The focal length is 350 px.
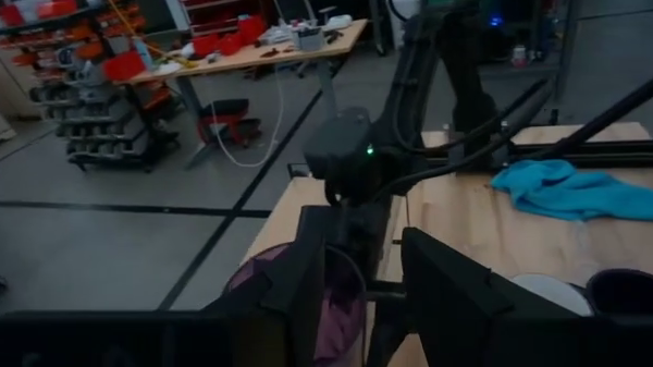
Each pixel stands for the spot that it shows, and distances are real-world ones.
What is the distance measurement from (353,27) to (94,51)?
2035 millimetres

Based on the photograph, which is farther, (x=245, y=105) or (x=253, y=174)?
(x=245, y=105)

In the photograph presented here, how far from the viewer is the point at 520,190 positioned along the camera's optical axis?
26.48 inches

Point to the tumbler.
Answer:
(341,313)

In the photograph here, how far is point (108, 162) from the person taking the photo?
3407 millimetres

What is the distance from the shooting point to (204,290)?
1.905m

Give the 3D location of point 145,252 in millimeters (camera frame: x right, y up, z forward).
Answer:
(-1161, -440, 2282)

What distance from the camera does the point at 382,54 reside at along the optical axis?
4778 mm

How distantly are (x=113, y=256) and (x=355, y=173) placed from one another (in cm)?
250.0

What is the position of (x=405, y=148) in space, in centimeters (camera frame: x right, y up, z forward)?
(8.3, 3.7, 37.0)

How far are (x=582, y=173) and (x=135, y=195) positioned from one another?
3042 millimetres

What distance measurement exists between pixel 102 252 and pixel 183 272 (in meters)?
0.740

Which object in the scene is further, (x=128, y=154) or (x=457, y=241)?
(x=128, y=154)

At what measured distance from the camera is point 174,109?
422.8 centimetres

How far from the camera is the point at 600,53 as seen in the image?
330.8 cm

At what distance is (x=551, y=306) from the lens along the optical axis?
0.195ft

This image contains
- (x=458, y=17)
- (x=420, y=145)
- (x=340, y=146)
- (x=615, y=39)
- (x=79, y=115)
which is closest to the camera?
(x=340, y=146)

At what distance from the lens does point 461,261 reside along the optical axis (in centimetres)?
7.9
